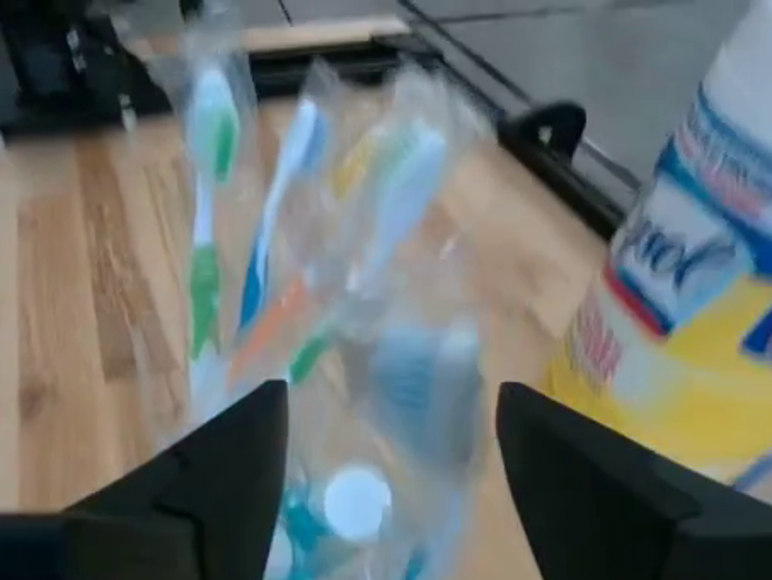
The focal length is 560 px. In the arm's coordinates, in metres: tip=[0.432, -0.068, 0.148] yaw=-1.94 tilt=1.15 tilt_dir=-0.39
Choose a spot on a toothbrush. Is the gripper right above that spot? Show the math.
Toothbrush: pixel (304, 139)
Where the gripper would land: (361, 567)
Gap right in the picture ≈ -0.025 m
Gap up in the picture ≈ 0.148 m
Picture right, in the arm's axes = (cos(yaw), sin(yaw)) = (cos(-1.94), sin(-1.94)) = (-0.361, -0.933)
Picture up, in the arm's axes = (-sin(yaw), cos(yaw)) = (0.933, -0.361)
Move = gap right · picture right + gap up · picture up = -0.025 · (-0.361, -0.933) + 0.148 · (0.933, -0.361) = (0.147, -0.030) m
Target = tip + move = (0.432, -0.068) + (0.147, -0.030) = (0.579, -0.098) m
Length of the move = √(0.147² + (-0.030)²) = 0.150 m
Lined up (within 0.02 m)? 0.150 ≥ 0.02, so no
